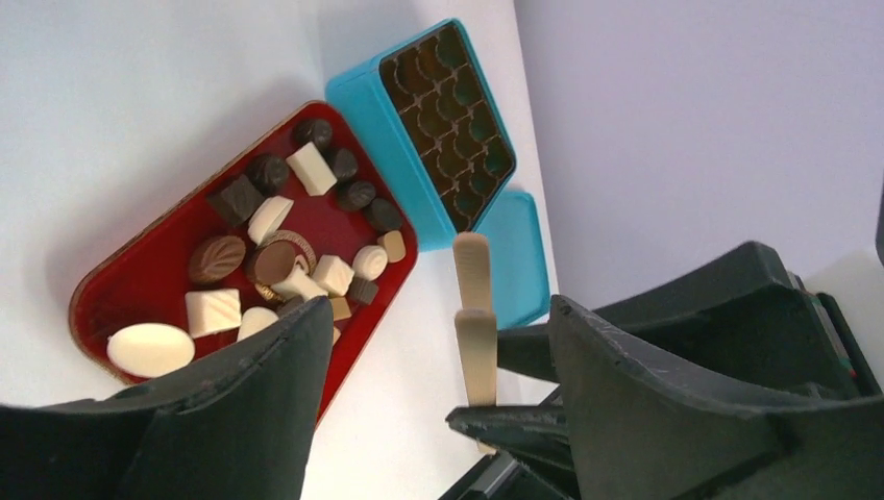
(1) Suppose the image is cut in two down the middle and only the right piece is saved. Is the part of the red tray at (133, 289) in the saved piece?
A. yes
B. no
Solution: B
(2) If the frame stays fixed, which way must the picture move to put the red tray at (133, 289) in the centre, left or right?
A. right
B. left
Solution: A
